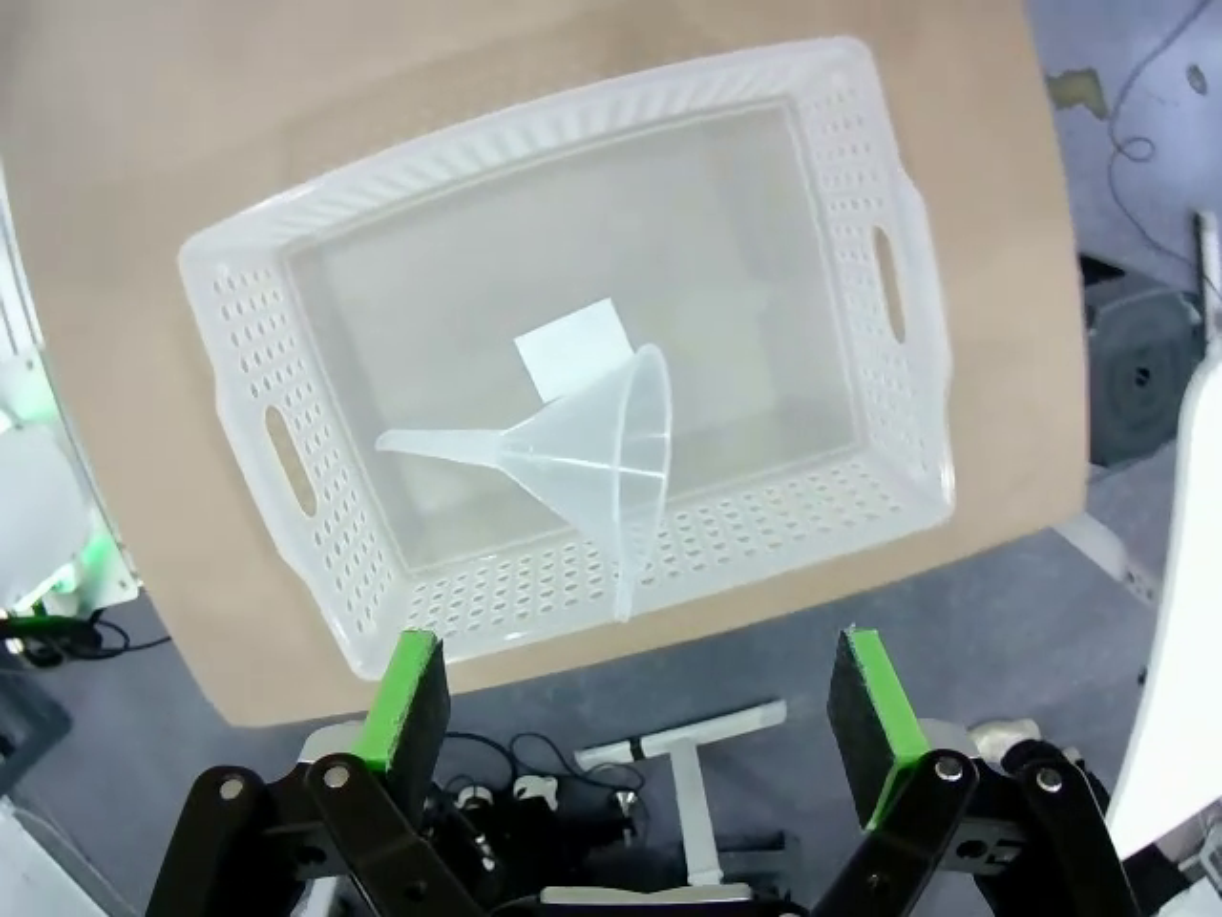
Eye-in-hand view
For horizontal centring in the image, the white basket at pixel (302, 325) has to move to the right.
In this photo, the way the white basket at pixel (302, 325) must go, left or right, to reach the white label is right.
